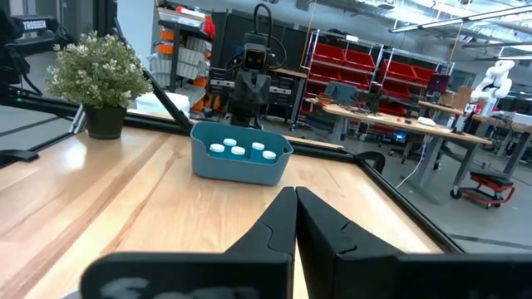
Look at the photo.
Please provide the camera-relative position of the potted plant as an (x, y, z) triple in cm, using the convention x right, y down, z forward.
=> [-32.8, -13.8, 51.2]
